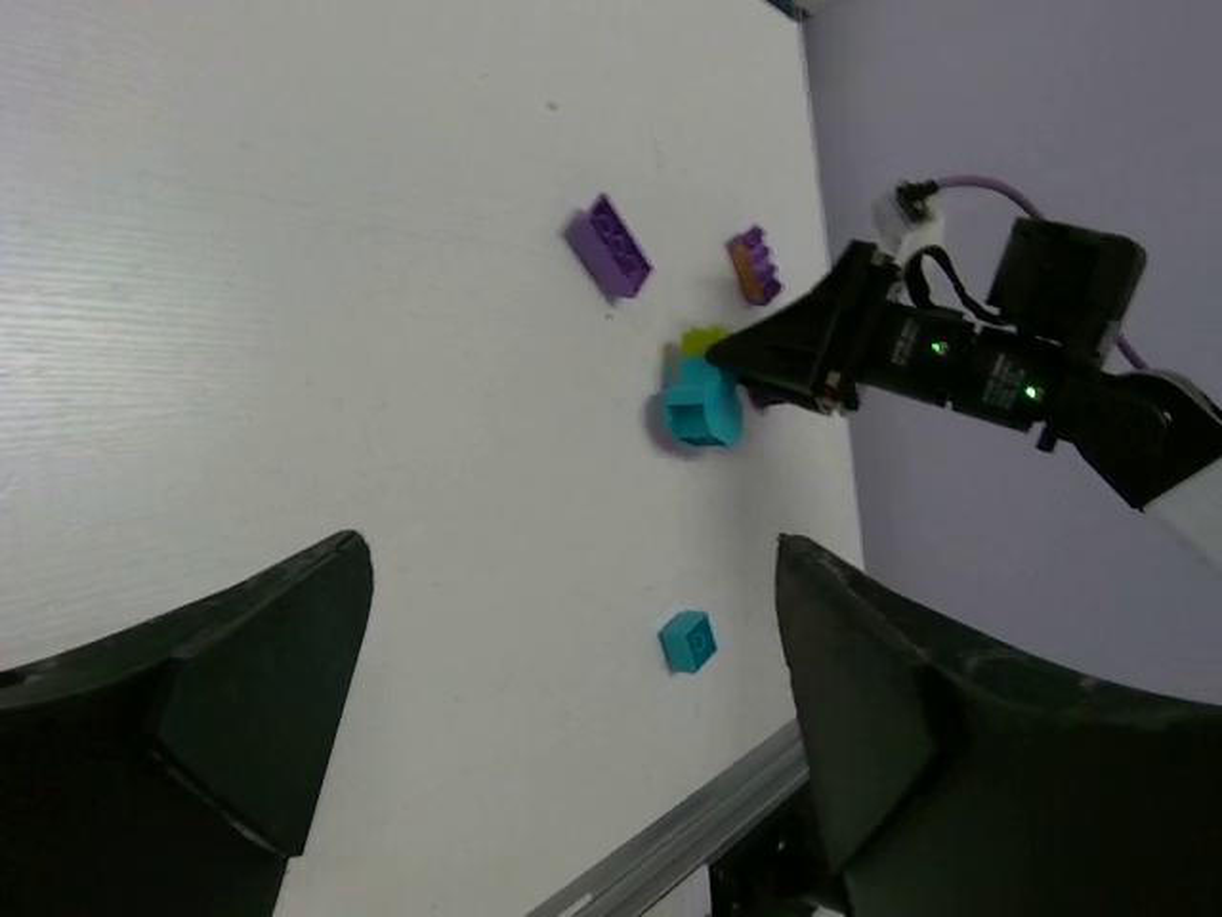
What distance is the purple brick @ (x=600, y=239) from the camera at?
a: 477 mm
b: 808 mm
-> a
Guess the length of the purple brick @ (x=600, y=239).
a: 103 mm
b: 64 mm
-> b
